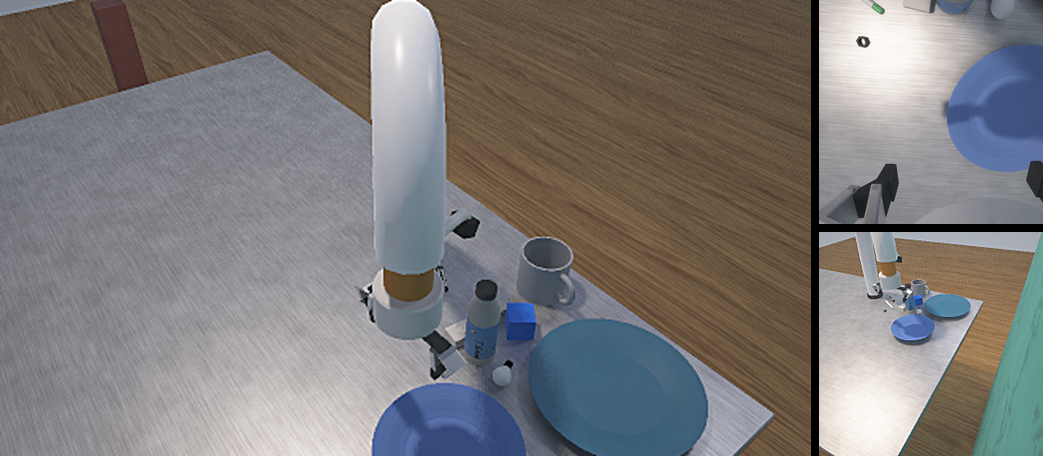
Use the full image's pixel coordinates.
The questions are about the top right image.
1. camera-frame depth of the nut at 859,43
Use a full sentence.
The distance from the camera to the nut at 859,43 is 0.246 m.
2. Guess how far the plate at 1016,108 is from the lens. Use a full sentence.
From the look of it, the plate at 1016,108 is 0.263 m from the camera.
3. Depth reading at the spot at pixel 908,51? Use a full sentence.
Seen from the camera, the spot at pixel 908,51 lies at a depth of 0.249 m.
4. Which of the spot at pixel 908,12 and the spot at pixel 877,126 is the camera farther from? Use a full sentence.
For the spot at pixel 908,12 versus the spot at pixel 877,126, the deeper object is the spot at pixel 877,126.
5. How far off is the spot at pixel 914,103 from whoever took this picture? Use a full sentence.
From the look of it, the spot at pixel 914,103 is 0.277 m from the camera.
